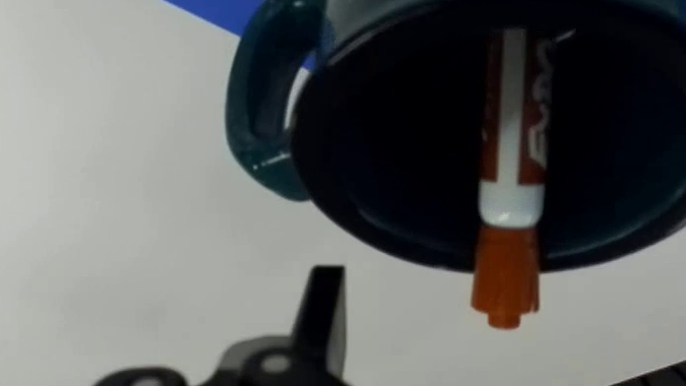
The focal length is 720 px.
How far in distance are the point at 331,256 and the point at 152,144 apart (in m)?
0.126

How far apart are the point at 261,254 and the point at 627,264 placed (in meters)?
0.206

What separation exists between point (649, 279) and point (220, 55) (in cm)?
27.1

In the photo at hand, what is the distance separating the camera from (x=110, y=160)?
0.350 m

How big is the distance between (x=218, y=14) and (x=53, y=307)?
319 millimetres

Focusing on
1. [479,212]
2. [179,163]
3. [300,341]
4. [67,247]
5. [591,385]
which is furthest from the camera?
[591,385]

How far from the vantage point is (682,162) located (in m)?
0.167

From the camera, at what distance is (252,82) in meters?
0.222

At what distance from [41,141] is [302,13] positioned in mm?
173

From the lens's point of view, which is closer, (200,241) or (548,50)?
(548,50)

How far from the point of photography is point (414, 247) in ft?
0.657

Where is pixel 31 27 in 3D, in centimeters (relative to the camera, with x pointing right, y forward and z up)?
(-11.5, 28.0, 6.2)

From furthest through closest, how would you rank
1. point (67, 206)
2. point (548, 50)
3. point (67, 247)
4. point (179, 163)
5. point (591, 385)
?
point (591, 385), point (67, 247), point (67, 206), point (179, 163), point (548, 50)

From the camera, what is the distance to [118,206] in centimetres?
38.6

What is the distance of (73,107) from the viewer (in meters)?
0.319

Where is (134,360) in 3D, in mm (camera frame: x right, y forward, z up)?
(-165, 587, -134)

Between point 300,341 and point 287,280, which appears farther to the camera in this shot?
point 287,280

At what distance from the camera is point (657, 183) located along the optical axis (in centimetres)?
17.7

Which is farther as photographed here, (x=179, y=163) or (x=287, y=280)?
(x=287, y=280)

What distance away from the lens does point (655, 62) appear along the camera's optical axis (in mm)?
137

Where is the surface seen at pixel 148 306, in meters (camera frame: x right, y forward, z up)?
(-0.129, 0.493, -0.076)

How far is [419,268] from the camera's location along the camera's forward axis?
41.6cm

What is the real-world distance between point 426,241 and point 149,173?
0.197 meters
